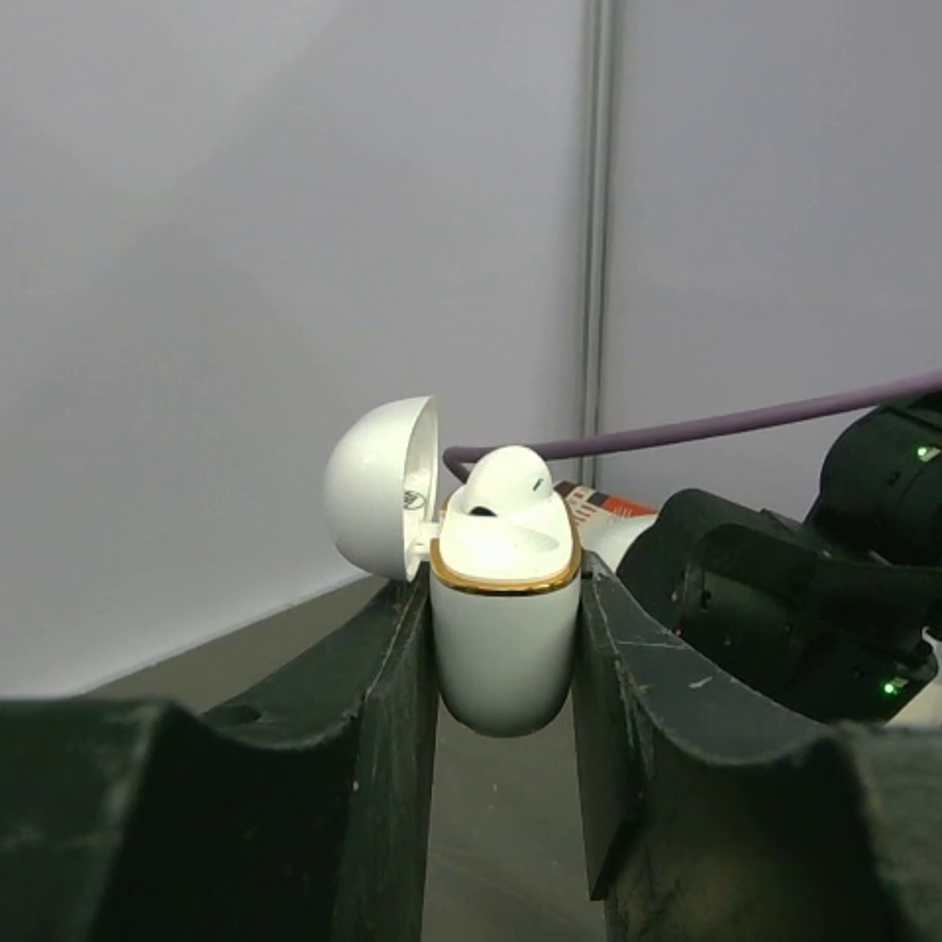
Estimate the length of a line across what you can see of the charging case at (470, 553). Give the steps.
Real size: about 5.8 cm
Opposite edges: (373, 412), (566, 693)
Size in the image = sqrt((566 - 373)^2 + (693 - 412)^2) = 341 px
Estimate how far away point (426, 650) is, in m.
0.112
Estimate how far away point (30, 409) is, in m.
0.604
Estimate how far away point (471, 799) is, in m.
0.545
